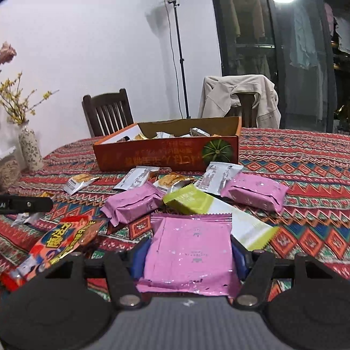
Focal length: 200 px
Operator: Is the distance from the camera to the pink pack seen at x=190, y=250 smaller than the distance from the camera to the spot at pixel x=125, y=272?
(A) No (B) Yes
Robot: A
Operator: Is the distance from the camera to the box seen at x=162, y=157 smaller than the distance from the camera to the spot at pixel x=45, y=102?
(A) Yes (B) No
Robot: A
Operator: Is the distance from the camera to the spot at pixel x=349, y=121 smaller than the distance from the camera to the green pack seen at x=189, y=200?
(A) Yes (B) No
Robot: B
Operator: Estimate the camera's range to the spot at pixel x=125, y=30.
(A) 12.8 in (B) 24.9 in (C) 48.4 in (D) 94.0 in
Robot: C
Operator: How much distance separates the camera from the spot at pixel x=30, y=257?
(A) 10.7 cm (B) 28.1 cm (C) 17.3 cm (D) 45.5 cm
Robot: C
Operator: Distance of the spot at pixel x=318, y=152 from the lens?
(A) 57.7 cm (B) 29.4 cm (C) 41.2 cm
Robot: C
